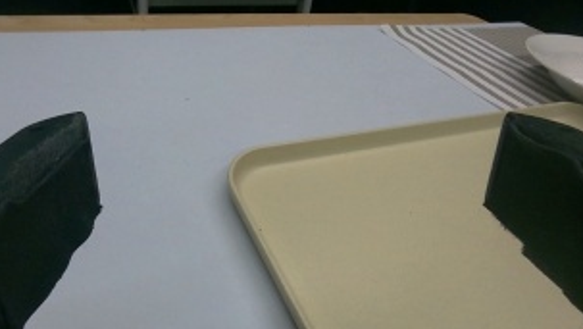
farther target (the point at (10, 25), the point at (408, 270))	The point at (10, 25)
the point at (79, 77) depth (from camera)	32.6 cm
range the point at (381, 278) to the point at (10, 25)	44.8 cm
